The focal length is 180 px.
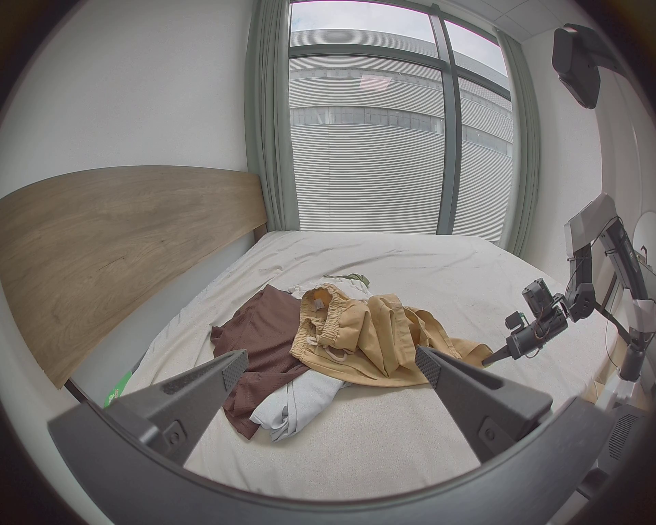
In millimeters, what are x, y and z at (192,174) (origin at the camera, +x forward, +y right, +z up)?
(567, -555, 361)

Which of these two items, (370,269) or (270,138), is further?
(270,138)

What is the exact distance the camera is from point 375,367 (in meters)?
0.326

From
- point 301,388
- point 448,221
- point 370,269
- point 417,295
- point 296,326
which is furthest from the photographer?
point 448,221

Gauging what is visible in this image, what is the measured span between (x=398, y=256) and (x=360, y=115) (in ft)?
3.958

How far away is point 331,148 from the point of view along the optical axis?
4.234 feet

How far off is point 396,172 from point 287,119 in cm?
96.7

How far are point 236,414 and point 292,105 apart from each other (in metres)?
1.821

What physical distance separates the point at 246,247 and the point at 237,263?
37.8 centimetres

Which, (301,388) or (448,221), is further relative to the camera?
(448,221)

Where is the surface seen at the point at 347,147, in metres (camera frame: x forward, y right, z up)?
(1.284, 0.159, 0.938)

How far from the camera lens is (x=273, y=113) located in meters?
1.018

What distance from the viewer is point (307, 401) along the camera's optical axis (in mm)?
247

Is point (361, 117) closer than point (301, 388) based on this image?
No

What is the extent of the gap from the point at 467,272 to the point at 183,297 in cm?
124.7

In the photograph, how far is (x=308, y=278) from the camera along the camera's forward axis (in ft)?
2.300

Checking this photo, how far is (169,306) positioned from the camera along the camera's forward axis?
1.559ft

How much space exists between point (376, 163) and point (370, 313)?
136.8 centimetres

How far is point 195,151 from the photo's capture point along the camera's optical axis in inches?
24.59

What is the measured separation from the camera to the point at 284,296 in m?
0.519

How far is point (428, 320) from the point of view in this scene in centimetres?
36.9

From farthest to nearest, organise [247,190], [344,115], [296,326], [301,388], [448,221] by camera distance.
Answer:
[448,221] → [344,115] → [247,190] → [296,326] → [301,388]

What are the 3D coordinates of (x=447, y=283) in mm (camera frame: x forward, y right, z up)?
(646, 497, -88)
